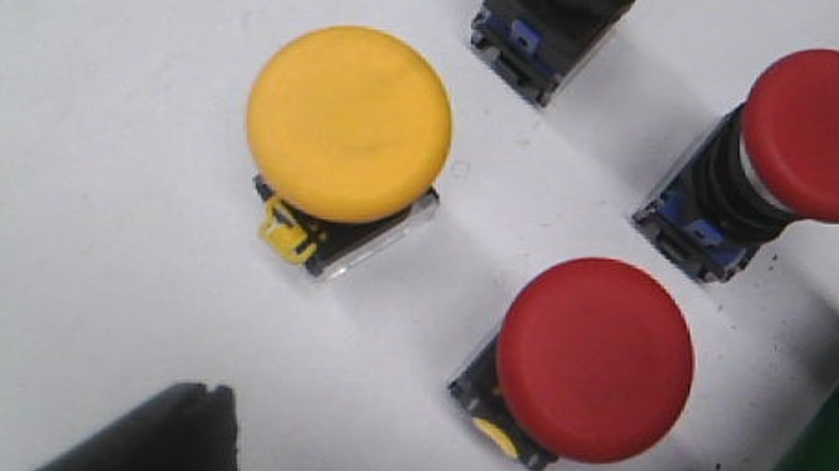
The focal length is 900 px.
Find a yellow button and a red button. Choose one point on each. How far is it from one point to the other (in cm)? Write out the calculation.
Yellow button: at (348, 107), depth ≈ 17.1 cm
Red button: at (593, 341), depth ≈ 17.1 cm
Difference in the image plane ≈ 6.4 cm
Depth difference = 17.1 − 17.1 = 0.0 cm
Distance = √(difference in the image plane² + depth difference²) = √(6.4² + 0.0²) = 6.4 cm
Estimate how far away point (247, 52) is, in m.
0.243
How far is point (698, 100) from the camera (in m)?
0.270
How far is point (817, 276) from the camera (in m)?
0.266
